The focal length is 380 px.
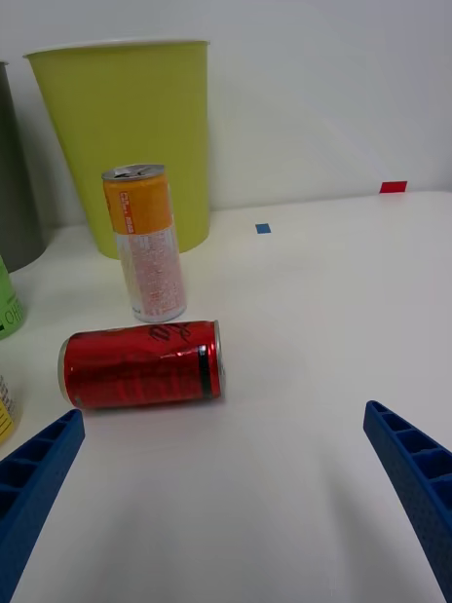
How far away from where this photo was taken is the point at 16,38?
494 mm

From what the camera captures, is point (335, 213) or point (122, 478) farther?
point (335, 213)

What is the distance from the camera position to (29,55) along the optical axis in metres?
0.379

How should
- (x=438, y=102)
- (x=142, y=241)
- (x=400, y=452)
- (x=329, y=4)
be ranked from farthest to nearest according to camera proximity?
1. (x=438, y=102)
2. (x=329, y=4)
3. (x=142, y=241)
4. (x=400, y=452)

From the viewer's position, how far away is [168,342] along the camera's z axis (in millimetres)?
247

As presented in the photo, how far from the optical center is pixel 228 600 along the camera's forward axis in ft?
0.541

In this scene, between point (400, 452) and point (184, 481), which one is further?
point (184, 481)

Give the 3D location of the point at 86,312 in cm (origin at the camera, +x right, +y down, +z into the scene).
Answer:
(-14.1, 1.1, 38.5)

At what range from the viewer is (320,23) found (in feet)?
1.685

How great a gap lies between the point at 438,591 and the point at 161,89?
44.5cm

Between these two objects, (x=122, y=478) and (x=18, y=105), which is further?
(x=18, y=105)

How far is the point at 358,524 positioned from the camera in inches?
7.42

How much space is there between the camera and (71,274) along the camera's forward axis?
467 mm

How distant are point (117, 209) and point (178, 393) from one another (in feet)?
0.500

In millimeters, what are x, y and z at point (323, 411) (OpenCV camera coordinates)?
(65, 73, 253)

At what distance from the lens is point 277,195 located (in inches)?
25.14

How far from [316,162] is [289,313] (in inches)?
14.12

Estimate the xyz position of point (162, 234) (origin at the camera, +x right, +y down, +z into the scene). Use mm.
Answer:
(-53, -56, 318)

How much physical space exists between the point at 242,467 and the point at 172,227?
201 mm

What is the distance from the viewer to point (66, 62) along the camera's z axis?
362 millimetres

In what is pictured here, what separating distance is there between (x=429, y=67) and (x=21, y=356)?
0.650m

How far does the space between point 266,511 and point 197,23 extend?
56.7cm

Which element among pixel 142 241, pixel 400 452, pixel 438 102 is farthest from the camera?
pixel 438 102
